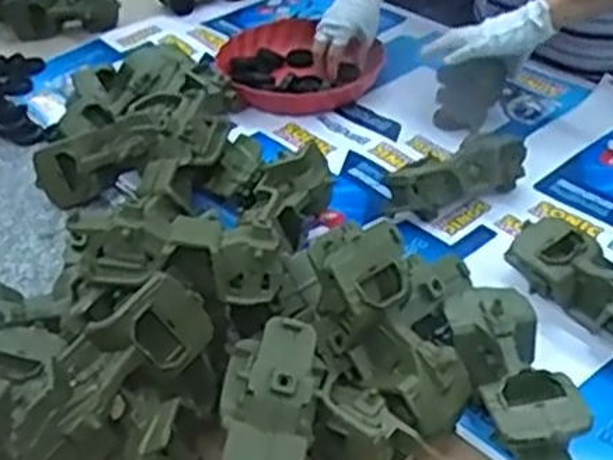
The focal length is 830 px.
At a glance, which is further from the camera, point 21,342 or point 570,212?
point 570,212

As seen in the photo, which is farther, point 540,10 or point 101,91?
point 101,91

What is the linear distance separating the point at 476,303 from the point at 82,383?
0.339 meters

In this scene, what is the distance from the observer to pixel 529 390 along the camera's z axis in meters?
0.680

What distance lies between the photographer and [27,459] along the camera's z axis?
62.3cm

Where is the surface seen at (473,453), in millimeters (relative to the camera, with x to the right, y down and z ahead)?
(141, 188, 703)

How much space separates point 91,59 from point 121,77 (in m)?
0.279

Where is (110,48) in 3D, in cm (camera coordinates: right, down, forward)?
(-31.2, -28.8, 132.3)

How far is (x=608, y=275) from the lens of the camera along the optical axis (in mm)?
761

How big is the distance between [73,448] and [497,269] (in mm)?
460

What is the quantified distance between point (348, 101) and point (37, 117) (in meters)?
0.423

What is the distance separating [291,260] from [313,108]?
0.395 m

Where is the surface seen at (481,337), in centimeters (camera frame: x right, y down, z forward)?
(15.1, 9.3, 72.1)

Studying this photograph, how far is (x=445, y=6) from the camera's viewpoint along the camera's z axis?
4.825 ft

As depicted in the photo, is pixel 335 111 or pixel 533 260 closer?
pixel 533 260

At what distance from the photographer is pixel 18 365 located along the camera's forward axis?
71.0 cm

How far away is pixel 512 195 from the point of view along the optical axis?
3.111 ft

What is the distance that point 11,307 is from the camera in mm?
764

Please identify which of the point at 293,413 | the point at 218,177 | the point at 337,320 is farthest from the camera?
the point at 218,177

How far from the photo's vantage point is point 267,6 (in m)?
1.362

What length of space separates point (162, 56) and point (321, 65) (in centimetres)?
22.2

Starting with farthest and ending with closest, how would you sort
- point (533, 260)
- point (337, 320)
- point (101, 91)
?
point (101, 91), point (533, 260), point (337, 320)

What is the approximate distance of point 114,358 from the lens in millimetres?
667
